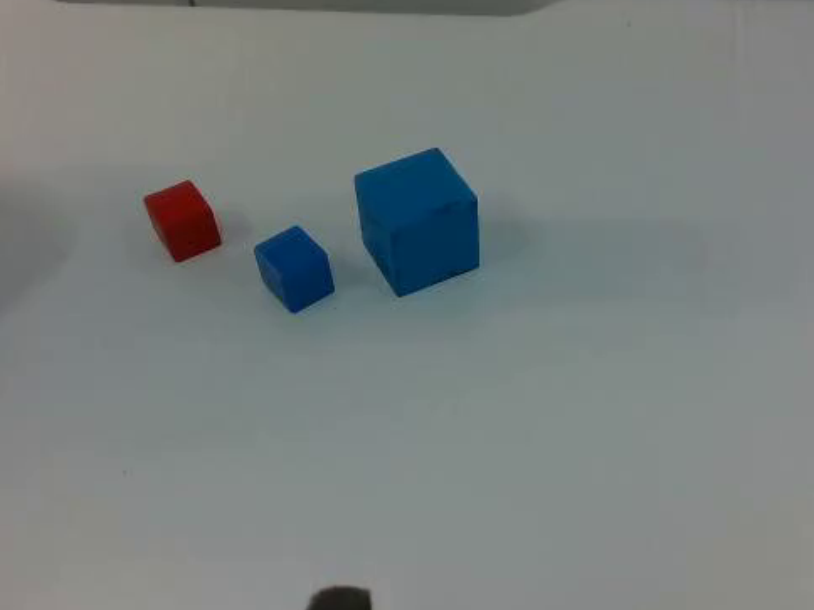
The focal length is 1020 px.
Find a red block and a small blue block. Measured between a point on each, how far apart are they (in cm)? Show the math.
Red block: pixel (182, 220), depth ≈ 55.8 cm
Small blue block: pixel (291, 266), depth ≈ 52.7 cm
Difference across the image ≈ 6.9 cm
Depth difference = 55.8 - 52.7 = 3.1 cm
Distance = √(difference across the image² + depth difference²) = √(6.9² + 3.1²) = 7.6 cm
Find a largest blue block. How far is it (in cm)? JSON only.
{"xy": [417, 220], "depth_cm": 51.3}
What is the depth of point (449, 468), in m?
0.472
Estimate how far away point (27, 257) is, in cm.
58.5
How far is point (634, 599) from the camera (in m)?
0.423
